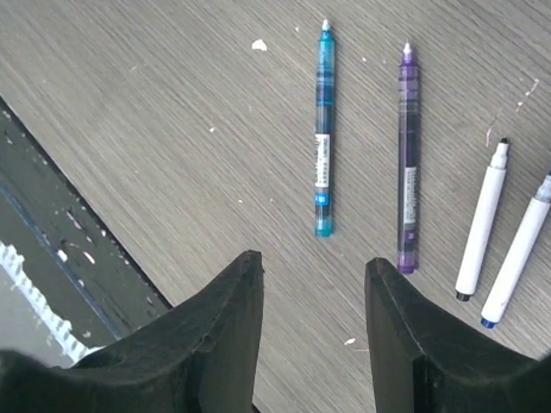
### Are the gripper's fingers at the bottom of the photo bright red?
No, the gripper's fingers are black.

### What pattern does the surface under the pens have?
A streaky wood-grain pattern

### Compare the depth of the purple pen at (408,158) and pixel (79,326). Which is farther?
Pixel (79,326).

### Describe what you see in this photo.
Four pens lie spread out on a greyish, wood-look surface: a teal one, a purple one and two white ones at the right. The two black fingers of a gripper reach in from the bottom. At the left, the surface ends at a dark, worn edge, with a jagged white strip near the corner.

